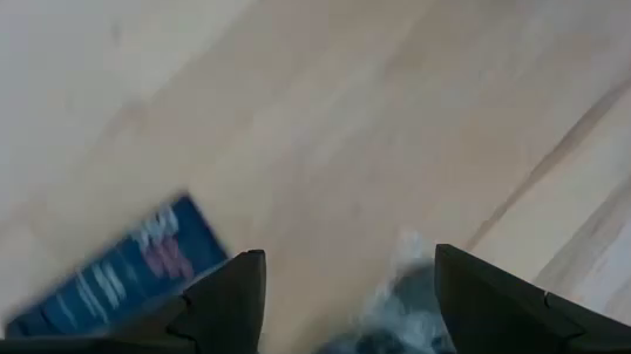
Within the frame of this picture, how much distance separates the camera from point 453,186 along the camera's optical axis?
0.732 ft

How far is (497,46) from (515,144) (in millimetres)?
60

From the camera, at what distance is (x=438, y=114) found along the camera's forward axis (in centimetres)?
22.4

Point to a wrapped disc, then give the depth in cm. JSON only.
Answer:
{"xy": [392, 329], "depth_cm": 21.3}

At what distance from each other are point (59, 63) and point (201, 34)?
76 millimetres

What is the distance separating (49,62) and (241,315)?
197 millimetres

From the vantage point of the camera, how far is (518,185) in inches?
8.97

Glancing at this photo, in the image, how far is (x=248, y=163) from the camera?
0.210 m

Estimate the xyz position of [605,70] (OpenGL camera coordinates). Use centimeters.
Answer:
(18.0, 6.6, -23.7)

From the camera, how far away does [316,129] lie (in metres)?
0.216

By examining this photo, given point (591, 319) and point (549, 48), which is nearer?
point (591, 319)

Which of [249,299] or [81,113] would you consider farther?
[81,113]

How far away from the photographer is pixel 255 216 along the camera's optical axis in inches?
8.25

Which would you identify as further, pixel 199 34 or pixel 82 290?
pixel 199 34

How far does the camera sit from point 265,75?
214 mm

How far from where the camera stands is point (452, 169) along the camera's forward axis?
8.80 inches

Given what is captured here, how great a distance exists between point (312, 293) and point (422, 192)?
0.086 metres

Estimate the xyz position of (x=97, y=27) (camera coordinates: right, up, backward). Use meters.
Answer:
(-0.117, 0.080, -0.205)
